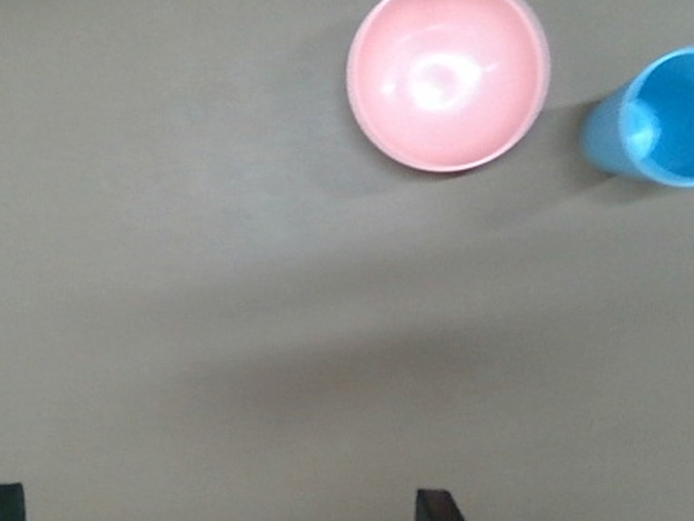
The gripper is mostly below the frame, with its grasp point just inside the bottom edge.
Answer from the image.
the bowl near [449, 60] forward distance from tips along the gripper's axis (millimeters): 355
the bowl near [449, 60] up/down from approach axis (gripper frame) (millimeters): up by 171
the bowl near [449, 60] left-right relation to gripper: right
